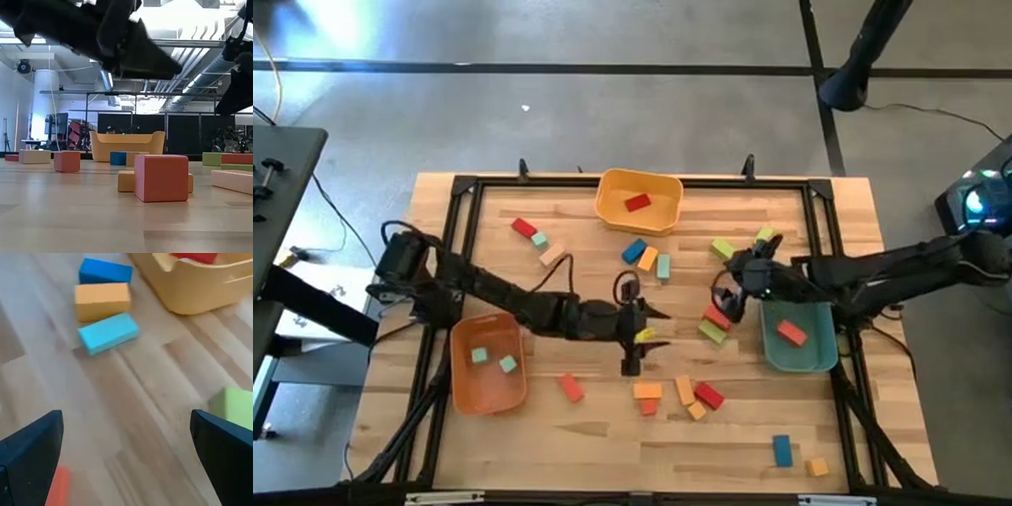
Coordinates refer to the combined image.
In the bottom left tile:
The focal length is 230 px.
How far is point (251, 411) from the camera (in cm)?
19.5
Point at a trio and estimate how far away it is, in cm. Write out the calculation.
Position in the image: (105, 301)
Edge pixels: (75, 308), (131, 302)
Span in the image = √((131 - 75)² + (308 - 302)²) = 56 px
Physical span ≈ 6.2 cm
Distance = focal length × physical span / span in the image = 230 × 6.2 / 56 = 25.5 cm
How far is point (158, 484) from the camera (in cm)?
19.4
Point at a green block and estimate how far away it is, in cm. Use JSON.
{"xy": [235, 408], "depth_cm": 19.6}
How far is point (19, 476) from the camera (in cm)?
6.6
